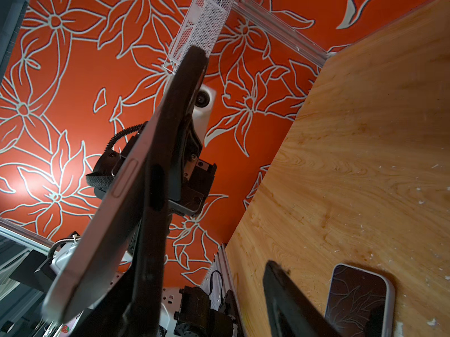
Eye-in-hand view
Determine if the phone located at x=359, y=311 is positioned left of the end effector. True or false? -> false
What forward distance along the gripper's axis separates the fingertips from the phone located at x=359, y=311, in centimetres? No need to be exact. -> 7 cm
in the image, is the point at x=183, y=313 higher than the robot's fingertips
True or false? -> false
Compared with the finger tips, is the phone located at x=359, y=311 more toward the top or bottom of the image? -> bottom
